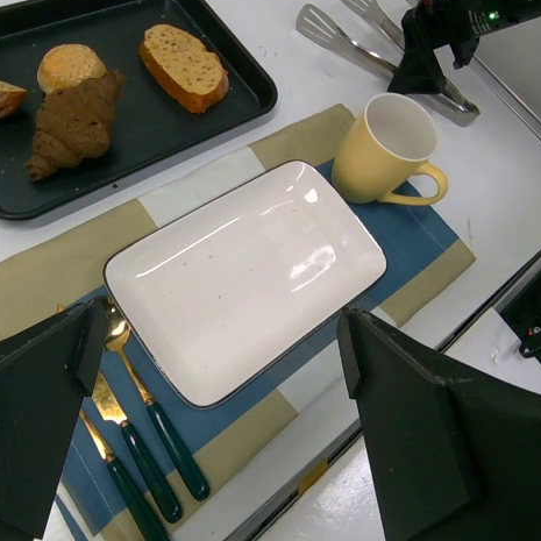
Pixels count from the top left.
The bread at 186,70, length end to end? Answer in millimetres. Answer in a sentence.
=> In the real world, the longest dimension of the bread at 186,70 is about 112 mm.
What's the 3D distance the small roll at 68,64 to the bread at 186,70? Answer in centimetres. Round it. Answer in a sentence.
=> The Euclidean distance from the small roll at 68,64 to the bread at 186,70 measures 13 cm.
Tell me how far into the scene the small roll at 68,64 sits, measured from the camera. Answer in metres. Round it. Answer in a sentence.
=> The distance between the lens and the small roll at 68,64 is 0.45 m.
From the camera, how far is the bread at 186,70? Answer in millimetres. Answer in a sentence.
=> In camera coordinates, the bread at 186,70 has a depth of 504 mm.
